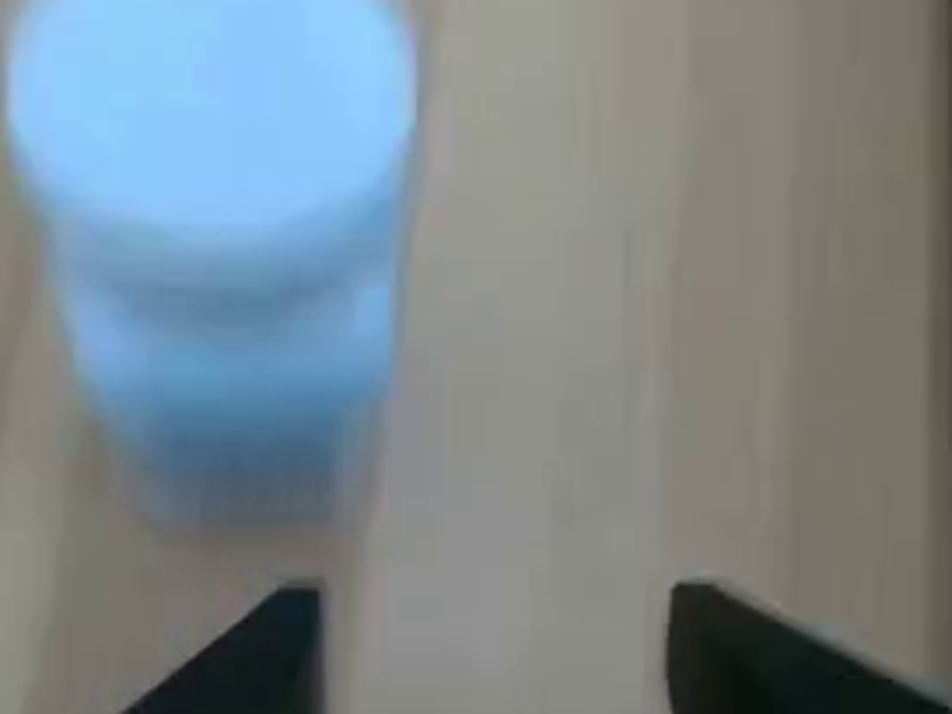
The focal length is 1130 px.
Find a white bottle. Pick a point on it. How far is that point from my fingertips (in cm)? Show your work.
Where the fingertips would meet: at (503, 648), depth ≈ 10.9 cm
White bottle: at (208, 190), depth ≈ 10.5 cm
Forward = object depth - fingertip depth = 10.5 - 10.9 = -0.4 cm
Right of the fingertips ≈ -2.8 cm
Down from the fingertips ≈ -4.3 cm
Straight-line distance = sqrt(forward^2 + right^2 + down^2) = sqrt((-0.4)^2 + (-2.8)^2 + (-4.3)^2) = 5.1 cm
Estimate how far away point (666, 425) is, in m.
0.19
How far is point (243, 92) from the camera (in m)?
0.11
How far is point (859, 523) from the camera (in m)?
0.19
